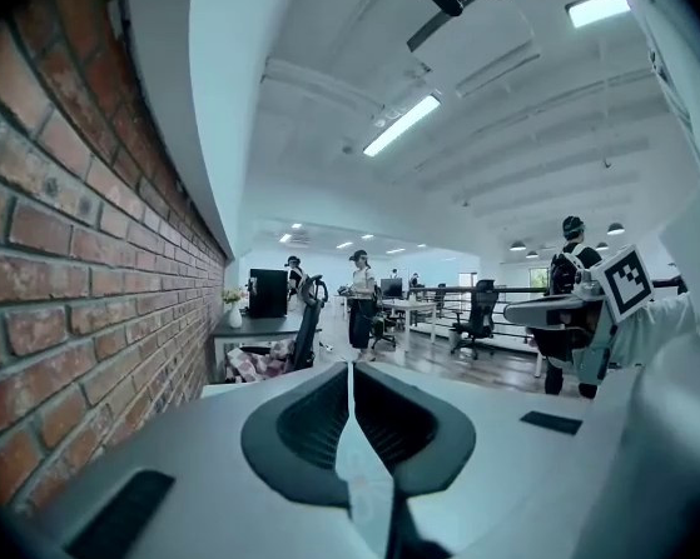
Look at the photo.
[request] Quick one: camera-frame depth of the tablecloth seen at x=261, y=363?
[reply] It's 40.5 in away.
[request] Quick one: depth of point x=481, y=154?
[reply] It's 102.6 in away.
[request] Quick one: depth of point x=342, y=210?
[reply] It's 125.1 in away.
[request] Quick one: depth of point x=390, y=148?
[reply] It's 105.9 in away.
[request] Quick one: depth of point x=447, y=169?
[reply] It's 126.3 in away.
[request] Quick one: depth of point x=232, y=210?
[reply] It's 51.1 in away.
